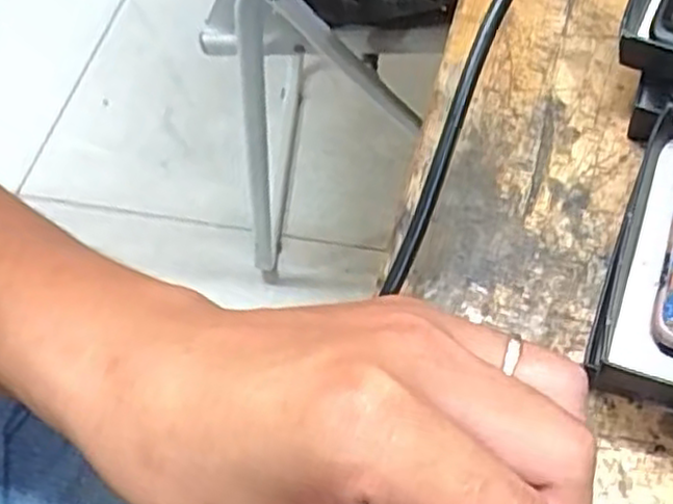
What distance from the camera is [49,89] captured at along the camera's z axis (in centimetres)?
148.8

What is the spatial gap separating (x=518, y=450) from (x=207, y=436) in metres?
0.073

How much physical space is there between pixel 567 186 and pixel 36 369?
0.177 m

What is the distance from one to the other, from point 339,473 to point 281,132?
3.726 ft

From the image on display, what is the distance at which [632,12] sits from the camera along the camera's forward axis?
26.8 centimetres

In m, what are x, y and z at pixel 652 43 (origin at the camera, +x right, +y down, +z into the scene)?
(0.110, -0.073, 0.256)

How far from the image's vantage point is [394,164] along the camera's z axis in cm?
115.8

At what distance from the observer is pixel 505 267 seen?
25.6 cm

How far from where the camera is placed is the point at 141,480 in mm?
194

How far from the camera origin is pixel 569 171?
27.2cm

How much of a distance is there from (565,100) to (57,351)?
195mm

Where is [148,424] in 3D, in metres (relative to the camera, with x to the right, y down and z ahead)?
(-0.044, 0.043, 0.194)

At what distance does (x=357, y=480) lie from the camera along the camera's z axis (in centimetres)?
16.3

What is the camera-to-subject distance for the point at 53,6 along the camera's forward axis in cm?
150.9

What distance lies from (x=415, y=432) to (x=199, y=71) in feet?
3.903

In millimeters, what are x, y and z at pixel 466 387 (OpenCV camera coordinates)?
(32, 33, 181)

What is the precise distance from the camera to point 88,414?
0.676 feet
